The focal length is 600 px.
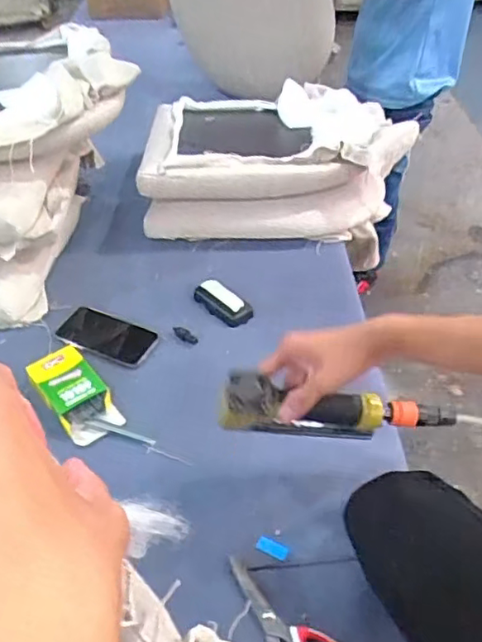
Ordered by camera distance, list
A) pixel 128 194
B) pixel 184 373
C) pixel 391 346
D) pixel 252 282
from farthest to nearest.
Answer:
pixel 128 194
pixel 252 282
pixel 184 373
pixel 391 346

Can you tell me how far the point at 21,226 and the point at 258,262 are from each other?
40.3 cm

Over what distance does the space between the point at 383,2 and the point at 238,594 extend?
1.250 meters

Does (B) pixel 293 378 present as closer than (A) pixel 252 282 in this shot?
Yes

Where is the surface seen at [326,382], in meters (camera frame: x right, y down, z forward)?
(0.080, 0.058, 0.569)

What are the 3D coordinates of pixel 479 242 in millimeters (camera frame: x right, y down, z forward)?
(882, -291, 2225)

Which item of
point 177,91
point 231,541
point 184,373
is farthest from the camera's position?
point 177,91

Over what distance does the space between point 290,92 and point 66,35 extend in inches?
19.98

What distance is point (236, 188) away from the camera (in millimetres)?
1066

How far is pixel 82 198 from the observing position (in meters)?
1.281

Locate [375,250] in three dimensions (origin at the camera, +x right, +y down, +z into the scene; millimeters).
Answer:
(269, -141, 1196)

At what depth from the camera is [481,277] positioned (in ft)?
7.001

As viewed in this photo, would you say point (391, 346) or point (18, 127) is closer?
point (391, 346)

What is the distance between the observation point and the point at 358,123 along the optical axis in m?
1.279

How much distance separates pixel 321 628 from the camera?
2.057 ft

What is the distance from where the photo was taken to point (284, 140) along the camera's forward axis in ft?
4.314

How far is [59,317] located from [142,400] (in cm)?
22.8

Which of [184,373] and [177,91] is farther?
[177,91]

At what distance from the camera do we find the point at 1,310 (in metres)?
0.955

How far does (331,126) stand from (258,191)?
327 mm

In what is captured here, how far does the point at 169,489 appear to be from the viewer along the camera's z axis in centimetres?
75.1

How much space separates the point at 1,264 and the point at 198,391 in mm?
399

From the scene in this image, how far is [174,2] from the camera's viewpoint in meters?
1.819
